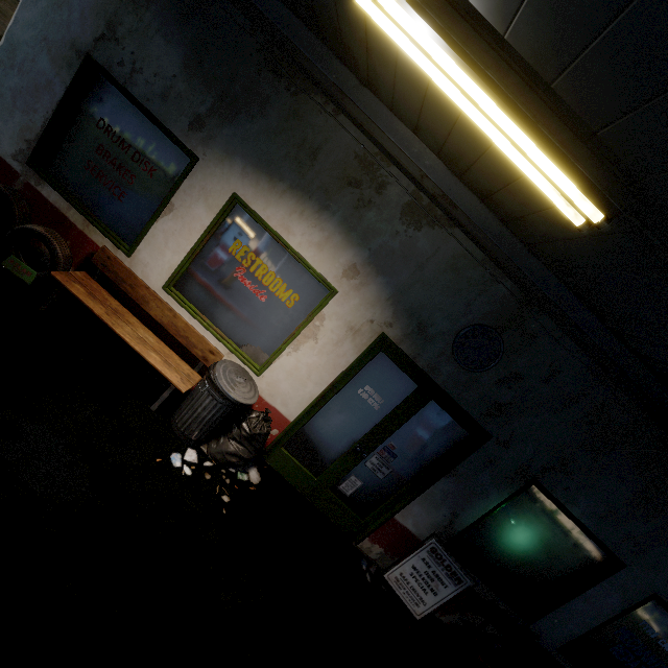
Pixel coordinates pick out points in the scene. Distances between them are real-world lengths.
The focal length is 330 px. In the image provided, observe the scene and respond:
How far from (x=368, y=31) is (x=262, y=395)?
12.9 feet

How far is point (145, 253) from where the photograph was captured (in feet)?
14.3

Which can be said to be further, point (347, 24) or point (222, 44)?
point (222, 44)

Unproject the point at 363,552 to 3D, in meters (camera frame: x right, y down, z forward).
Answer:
(0.43, 3.19, 4.88)

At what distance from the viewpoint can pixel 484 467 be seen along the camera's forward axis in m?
4.36

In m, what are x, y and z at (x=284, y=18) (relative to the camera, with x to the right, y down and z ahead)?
(-0.51, -3.23, 3.42)

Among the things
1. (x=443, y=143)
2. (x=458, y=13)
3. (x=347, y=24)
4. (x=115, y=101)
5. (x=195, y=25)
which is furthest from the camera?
(x=115, y=101)

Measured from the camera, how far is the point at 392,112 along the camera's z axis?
3.45 metres

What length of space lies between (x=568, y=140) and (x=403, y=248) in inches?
87.1

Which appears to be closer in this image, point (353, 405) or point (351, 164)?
point (351, 164)

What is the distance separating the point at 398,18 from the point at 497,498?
16.5 ft

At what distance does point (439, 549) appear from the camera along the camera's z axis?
432 centimetres

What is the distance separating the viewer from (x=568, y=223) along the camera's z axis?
256 centimetres

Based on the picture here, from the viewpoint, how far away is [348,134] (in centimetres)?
375

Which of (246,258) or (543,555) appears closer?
(246,258)

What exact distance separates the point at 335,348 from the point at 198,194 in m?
2.53

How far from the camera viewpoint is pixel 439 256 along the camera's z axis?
3.89m

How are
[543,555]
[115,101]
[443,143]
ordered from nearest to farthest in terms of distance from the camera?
[443,143]
[115,101]
[543,555]

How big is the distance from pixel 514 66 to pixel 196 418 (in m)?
4.14

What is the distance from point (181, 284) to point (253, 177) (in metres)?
1.67

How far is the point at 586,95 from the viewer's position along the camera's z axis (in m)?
1.55

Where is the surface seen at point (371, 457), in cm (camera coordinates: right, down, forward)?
(52, 172, 465)

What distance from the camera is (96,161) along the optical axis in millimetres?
4227
